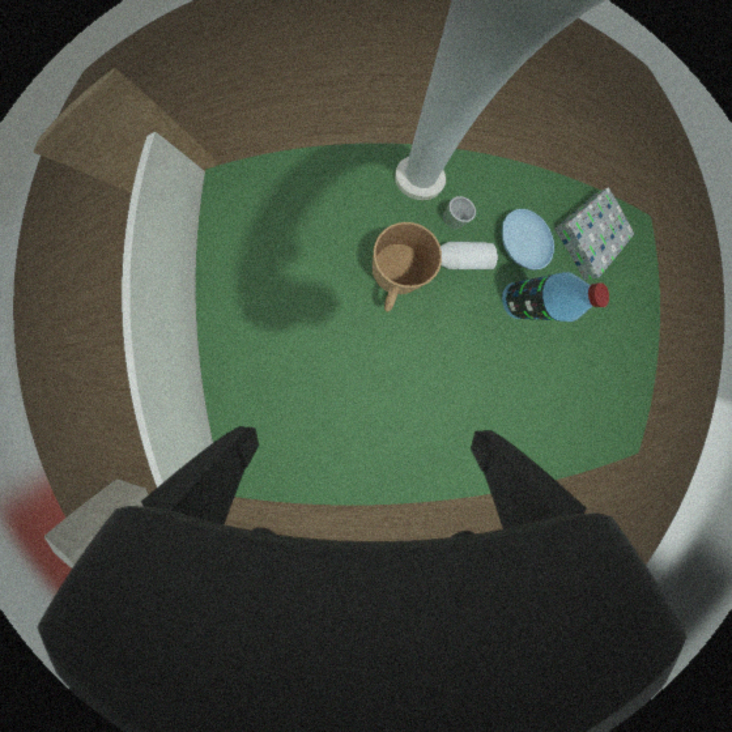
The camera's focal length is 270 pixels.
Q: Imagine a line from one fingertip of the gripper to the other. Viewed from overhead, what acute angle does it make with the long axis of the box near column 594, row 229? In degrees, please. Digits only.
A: 40
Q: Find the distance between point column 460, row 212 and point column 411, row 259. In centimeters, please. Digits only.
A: 13.3
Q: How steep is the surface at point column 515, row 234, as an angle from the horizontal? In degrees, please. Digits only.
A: 0
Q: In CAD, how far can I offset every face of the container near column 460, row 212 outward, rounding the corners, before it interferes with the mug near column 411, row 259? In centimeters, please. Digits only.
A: 7.4
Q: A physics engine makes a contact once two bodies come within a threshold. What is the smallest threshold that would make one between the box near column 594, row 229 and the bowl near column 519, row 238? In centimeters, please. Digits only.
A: 4.1
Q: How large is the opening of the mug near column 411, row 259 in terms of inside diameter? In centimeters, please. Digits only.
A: 8.6
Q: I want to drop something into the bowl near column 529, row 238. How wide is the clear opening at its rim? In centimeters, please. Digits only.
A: 11.4
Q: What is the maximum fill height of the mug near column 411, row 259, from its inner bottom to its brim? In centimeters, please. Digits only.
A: 10.5
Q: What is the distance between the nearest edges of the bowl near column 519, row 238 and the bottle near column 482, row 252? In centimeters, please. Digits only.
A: 2.8
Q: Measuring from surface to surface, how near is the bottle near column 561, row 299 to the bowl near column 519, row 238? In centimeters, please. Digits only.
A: 2.3
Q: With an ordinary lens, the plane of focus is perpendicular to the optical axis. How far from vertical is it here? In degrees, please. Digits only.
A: 80
